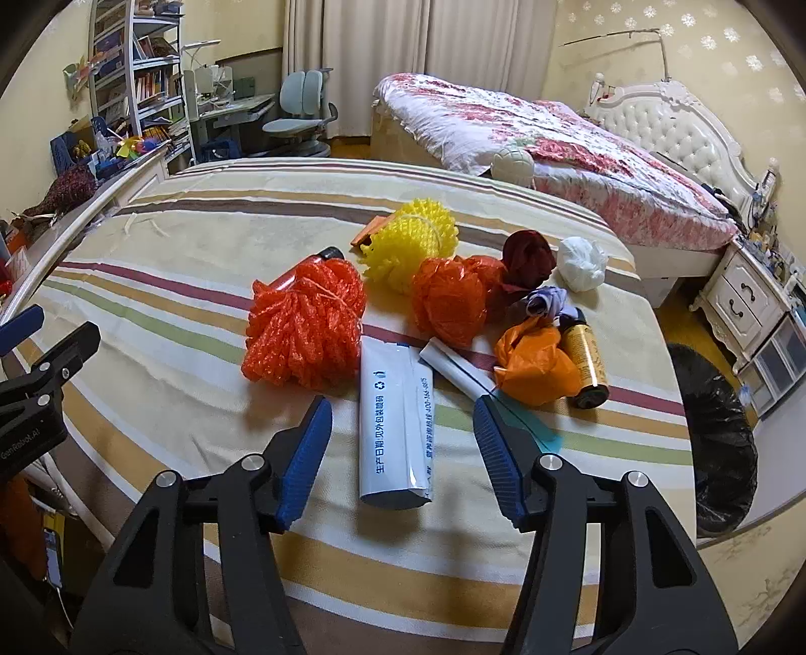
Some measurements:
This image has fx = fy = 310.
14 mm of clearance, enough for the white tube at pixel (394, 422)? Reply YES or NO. NO
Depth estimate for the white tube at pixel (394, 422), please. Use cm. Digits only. 12.7
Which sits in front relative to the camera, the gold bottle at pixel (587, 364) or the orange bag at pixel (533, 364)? orange bag
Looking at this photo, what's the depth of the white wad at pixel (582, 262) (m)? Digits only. 0.222
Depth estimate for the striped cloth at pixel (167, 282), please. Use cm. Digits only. 21.6
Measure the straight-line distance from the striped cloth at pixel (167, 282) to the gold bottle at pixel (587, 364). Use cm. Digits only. 33.0
